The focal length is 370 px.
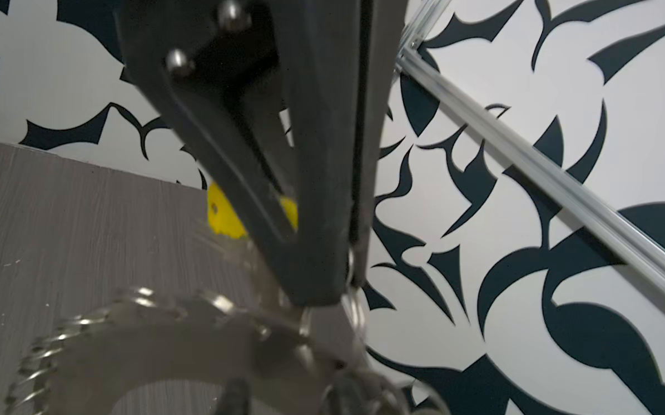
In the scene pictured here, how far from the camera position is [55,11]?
0.505 meters

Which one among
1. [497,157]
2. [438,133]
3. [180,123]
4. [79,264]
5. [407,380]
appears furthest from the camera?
[438,133]

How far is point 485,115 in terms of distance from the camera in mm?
600

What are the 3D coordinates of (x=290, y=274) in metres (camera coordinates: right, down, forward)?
(-0.011, 0.015, 0.090)

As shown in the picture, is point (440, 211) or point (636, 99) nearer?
point (636, 99)

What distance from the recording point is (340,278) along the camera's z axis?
8.6cm

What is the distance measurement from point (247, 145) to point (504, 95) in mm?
612

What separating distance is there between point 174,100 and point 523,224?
570 millimetres

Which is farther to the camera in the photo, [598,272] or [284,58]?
[598,272]

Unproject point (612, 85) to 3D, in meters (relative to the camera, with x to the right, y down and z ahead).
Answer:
(0.353, -0.148, 0.509)

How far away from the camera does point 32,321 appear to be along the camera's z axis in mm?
394

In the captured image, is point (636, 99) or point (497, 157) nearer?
point (636, 99)

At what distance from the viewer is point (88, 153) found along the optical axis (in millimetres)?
663

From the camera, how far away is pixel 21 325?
1.266 feet

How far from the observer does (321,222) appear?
0.270 feet

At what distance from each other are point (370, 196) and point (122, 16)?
0.261ft

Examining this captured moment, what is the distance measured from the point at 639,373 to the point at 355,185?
20.48 inches

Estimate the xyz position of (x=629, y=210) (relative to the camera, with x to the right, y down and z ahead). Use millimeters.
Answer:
(344, 1, 480)

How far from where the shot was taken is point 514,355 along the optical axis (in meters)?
0.552

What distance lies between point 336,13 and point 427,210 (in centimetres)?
64.0

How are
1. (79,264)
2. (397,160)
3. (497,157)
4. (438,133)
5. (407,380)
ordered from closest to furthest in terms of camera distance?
(79,264)
(497,157)
(407,380)
(438,133)
(397,160)

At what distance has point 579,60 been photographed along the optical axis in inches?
21.29

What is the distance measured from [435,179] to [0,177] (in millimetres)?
684
